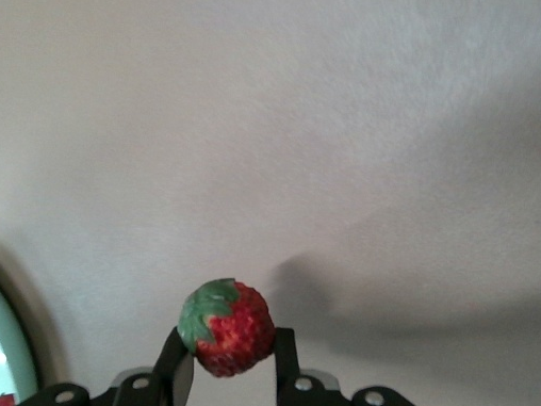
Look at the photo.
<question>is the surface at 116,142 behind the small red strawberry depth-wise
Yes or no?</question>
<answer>Yes</answer>
